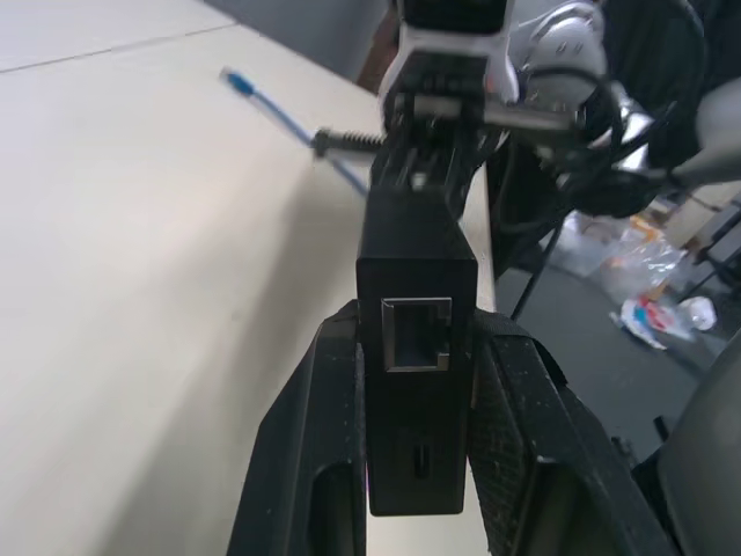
Width of the empty port please.
=> 11 mm
Q: distance between the empty port and the box?
=> 9 mm
What's the depth to the box?
=> 78 mm
Depth to the empty port, please.
=> 79 mm
